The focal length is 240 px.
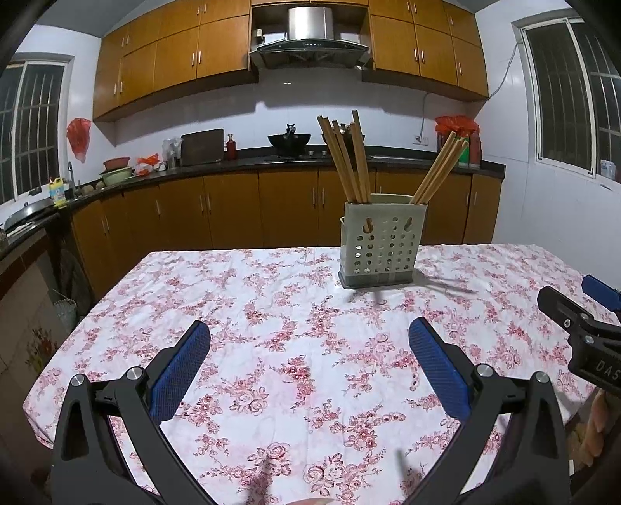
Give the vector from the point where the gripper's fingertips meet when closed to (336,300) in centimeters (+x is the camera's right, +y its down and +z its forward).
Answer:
(4.2, 3.9, 23.6)

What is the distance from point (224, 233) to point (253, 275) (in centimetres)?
128.1

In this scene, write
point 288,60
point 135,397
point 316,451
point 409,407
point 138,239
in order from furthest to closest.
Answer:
point 138,239
point 288,60
point 409,407
point 316,451
point 135,397

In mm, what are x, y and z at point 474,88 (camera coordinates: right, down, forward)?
(1427, -1421, 1330)

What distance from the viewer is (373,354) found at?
10.30 inches

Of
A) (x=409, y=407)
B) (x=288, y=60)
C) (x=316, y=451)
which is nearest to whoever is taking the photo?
(x=316, y=451)

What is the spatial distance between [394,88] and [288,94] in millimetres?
958

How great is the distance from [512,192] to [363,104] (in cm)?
147.2

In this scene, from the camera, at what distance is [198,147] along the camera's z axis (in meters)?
1.813

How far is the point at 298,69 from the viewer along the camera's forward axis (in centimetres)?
162.8

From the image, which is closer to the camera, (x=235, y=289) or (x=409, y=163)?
(x=235, y=289)

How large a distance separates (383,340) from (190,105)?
2363 mm

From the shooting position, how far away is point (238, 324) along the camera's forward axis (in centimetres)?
31.3

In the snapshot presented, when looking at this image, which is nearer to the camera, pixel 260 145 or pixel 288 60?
pixel 288 60

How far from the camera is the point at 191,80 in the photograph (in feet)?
4.334

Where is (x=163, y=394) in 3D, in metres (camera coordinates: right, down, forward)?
(-0.052, 0.051, 0.063)

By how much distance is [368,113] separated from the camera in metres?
1.802

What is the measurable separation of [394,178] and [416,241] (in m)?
1.279

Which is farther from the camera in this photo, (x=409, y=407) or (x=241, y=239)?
(x=241, y=239)

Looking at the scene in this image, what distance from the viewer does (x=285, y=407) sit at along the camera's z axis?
0.199 m

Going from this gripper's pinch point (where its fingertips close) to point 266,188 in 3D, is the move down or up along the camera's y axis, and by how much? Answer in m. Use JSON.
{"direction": "up", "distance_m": 0.447}

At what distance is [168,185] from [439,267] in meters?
1.696

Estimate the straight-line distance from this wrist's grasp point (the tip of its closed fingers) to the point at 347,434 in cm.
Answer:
14.0

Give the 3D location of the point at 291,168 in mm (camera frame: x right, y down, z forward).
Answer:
(-115, -532, 1454)

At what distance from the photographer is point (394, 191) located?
1.526m

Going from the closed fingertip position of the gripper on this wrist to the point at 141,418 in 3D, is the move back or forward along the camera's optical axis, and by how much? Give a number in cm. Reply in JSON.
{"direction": "back", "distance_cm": 8.7}

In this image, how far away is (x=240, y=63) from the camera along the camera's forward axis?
1.284 metres
